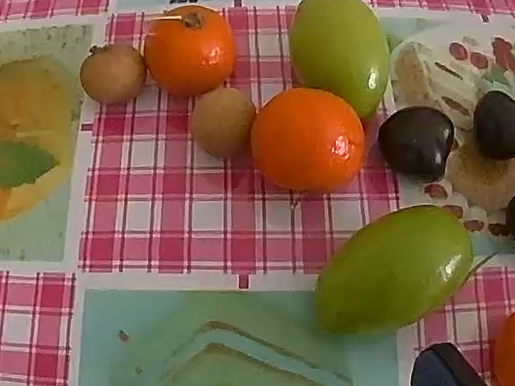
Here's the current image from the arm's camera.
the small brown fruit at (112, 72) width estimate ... 2.7cm
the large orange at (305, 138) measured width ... 3.9cm
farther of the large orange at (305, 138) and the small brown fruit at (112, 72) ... the small brown fruit
